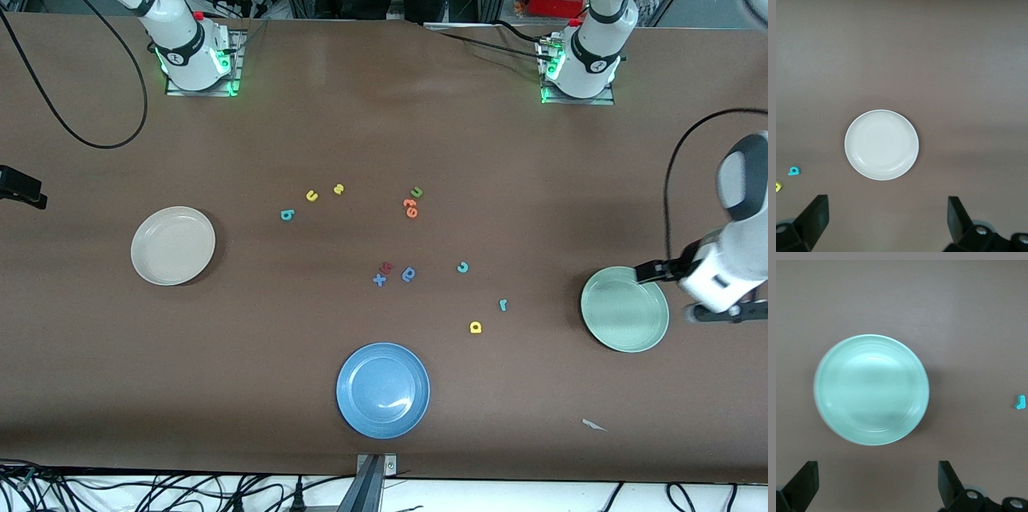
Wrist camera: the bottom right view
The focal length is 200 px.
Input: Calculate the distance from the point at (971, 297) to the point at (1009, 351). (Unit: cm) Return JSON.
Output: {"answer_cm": 11.4}
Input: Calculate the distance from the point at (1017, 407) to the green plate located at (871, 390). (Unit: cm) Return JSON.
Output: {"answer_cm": 26.6}
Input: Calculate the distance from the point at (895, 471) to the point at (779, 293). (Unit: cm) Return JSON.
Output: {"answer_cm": 39.3}
